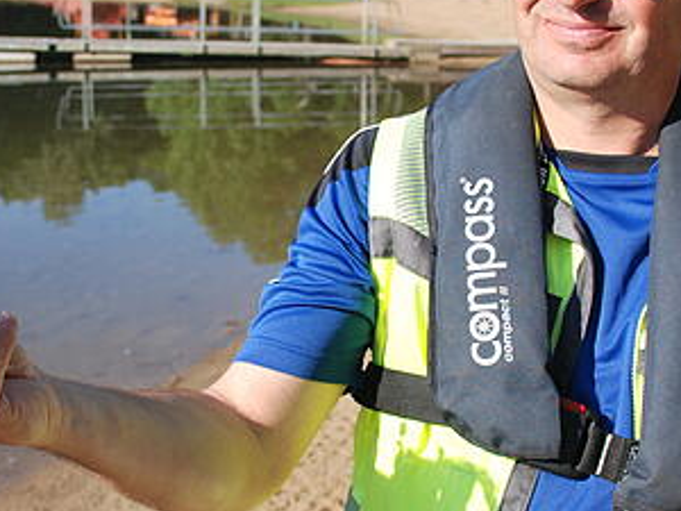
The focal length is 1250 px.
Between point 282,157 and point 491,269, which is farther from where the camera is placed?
point 282,157

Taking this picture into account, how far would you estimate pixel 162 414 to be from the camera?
5.96ft

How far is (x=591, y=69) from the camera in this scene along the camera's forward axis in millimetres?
1974

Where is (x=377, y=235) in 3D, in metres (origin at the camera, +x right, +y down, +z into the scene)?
(0.06, -0.03, 1.97)

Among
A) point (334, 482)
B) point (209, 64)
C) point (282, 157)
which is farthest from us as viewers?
point (209, 64)

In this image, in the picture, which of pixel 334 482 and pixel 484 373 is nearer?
pixel 484 373

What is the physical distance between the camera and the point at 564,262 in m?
1.94

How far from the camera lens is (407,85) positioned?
80.4ft

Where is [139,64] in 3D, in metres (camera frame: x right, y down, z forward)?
(-4.34, -4.12, 26.91)

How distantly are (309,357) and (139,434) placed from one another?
32 centimetres

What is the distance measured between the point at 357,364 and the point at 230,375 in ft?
0.68

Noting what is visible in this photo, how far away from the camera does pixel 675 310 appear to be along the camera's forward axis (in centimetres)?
184

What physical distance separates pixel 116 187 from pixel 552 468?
13.8 m

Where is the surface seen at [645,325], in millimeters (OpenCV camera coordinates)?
(464, 107, 1902)

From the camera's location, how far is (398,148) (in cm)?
203

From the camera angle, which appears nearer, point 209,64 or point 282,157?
point 282,157

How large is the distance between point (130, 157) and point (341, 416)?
1037 centimetres

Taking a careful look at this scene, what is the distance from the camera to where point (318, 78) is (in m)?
25.4

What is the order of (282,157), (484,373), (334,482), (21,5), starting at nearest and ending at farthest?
1. (484,373)
2. (334,482)
3. (282,157)
4. (21,5)

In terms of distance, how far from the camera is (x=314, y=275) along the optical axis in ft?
6.52

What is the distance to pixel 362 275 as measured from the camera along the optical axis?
1987 millimetres

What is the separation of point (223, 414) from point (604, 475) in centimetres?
59

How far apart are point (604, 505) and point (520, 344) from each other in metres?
0.29
